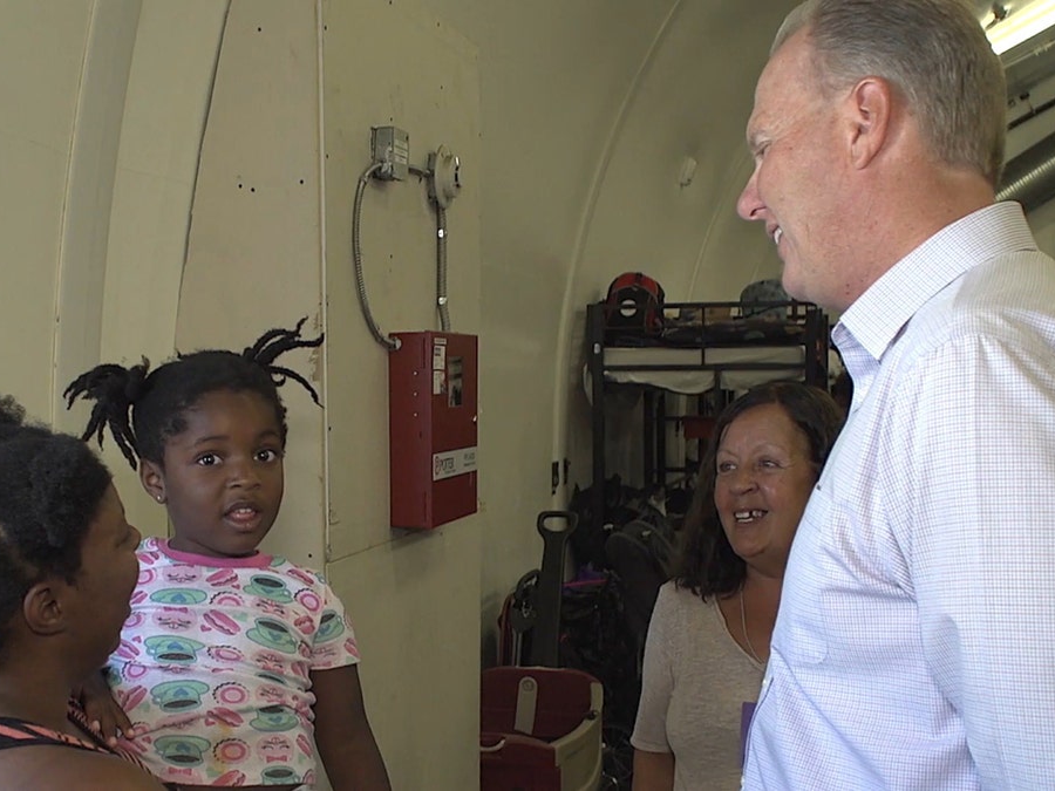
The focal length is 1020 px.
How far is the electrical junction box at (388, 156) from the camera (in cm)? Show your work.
Edges: (390, 125), (390, 181)
Physical span ≈ 11.6 cm
Apparent span = 181 - 125 = 56 px
Depth = focal length × physical span / apparent span = 1020 × 11.6 / 56 = 211.3 cm
